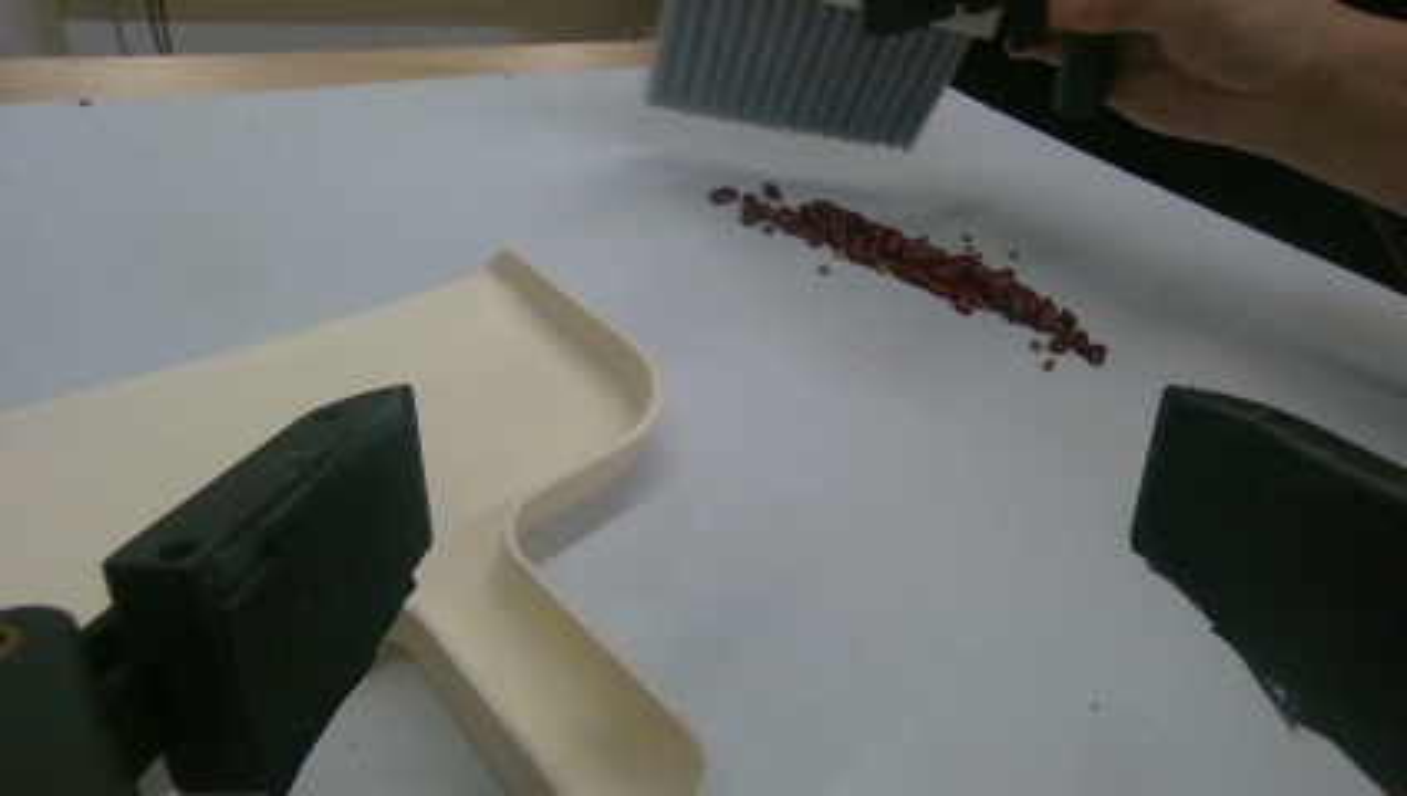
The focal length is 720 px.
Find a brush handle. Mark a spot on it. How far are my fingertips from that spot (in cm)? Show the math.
Where the fingertips would meet: at (767, 410), depth ≈ 11.2 cm
Brush handle: at (1086, 67), depth ≈ 35.7 cm
Ahead = object depth - fingertip depth = 35.7 - 11.2 = 24.5 cm
Right of the fingertips ≈ 18.1 cm
Down from the fingertips ≈ -16.7 cm
Straight-line distance = √(ahead² + right² + down²) = √(24.5² + 18.1² + (-16.7)²) = 34.7 cm
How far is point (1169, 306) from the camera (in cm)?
38.5
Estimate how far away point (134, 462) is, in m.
0.171
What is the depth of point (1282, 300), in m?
0.430
